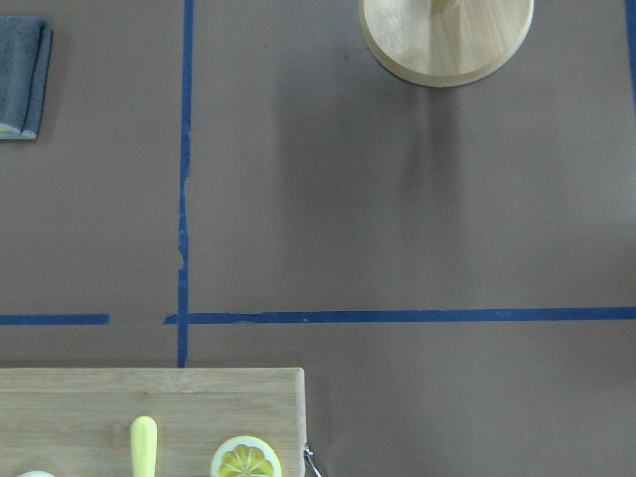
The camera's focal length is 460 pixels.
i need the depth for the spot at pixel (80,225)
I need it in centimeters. 44.6cm.
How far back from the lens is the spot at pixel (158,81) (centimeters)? 45.1cm.
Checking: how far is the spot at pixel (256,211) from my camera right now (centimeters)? 42.3cm.
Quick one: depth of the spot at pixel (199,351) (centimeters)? 41.6cm.
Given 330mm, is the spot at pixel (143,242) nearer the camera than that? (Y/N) N.
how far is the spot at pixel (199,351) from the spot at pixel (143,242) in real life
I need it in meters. 0.115m.
